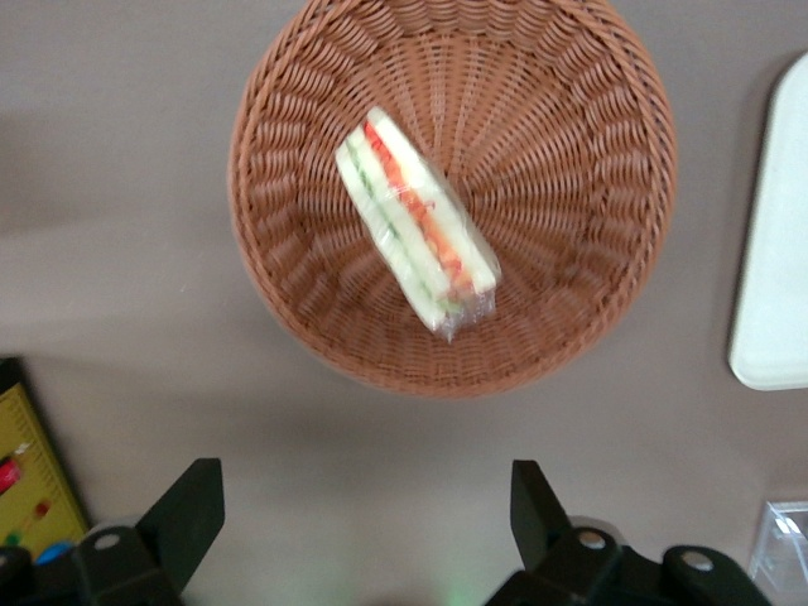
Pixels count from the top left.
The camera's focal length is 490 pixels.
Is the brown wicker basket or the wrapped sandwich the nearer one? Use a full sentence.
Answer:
Comparing the brown wicker basket with the wrapped sandwich, the nearer to the camera is the wrapped sandwich.
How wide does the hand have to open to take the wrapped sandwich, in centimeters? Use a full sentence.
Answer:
To grasp the wrapped sandwich, the gripper must open about 5.6 cm.
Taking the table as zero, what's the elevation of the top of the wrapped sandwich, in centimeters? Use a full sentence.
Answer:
The top of the wrapped sandwich is 12.9 cm above the table.
